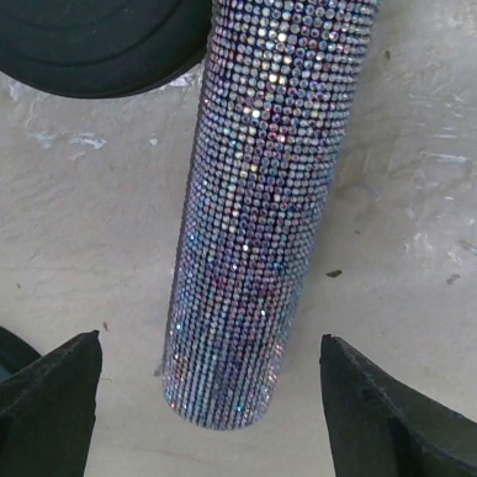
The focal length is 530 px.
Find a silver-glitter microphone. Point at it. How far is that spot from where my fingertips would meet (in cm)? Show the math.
Where the fingertips would meet: at (210, 345), depth: about 14.8 cm
Silver-glitter microphone: at (293, 19), depth: about 11.5 cm
Forward = object depth - fingertip depth = 11.5 - 14.8 = -3.3 cm
Right of the fingertips: about 2.0 cm
Down from the fingertips: about -7.6 cm
Straight-line distance = sqrt(forward^2 + right^2 + down^2) = sqrt((-3.3)^2 + 2.0^2 + (-7.6)^2) = 8.5 cm
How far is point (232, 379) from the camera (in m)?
0.160
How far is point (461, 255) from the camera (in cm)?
17.0
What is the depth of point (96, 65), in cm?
15.4
